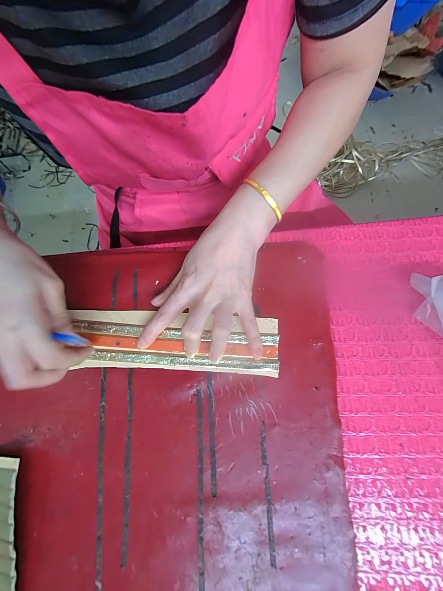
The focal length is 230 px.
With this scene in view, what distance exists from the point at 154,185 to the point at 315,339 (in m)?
0.244

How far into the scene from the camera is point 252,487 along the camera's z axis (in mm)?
186

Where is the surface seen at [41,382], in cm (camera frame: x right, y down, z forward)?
(-13.8, 6.7, 17.3)

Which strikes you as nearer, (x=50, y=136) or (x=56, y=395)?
(x=50, y=136)

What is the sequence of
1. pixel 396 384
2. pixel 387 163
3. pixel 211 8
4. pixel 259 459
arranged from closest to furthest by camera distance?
pixel 211 8 → pixel 259 459 → pixel 396 384 → pixel 387 163

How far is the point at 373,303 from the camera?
242 millimetres

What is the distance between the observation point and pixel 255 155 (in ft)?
0.935

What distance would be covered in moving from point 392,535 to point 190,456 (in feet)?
0.587

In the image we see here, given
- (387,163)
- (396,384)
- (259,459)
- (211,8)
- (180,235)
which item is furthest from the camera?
(387,163)

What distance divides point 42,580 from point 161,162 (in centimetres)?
36.3

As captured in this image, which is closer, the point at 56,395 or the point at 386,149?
the point at 56,395

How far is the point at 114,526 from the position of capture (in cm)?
18.5

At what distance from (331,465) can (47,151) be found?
439 mm

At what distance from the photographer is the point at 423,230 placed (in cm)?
26.1

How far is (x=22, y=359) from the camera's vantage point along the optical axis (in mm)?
165

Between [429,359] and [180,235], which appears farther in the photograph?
[180,235]

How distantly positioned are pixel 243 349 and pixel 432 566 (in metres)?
0.226

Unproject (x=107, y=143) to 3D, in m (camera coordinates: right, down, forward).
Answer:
(-0.103, -0.137, 0.205)

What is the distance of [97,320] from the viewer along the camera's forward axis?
22.9 centimetres

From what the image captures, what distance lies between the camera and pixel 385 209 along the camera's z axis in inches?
47.09

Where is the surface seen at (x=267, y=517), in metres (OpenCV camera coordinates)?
(0.037, 0.176, 0.180)

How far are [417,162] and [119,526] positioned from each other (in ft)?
5.954

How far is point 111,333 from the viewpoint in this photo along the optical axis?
0.734 feet
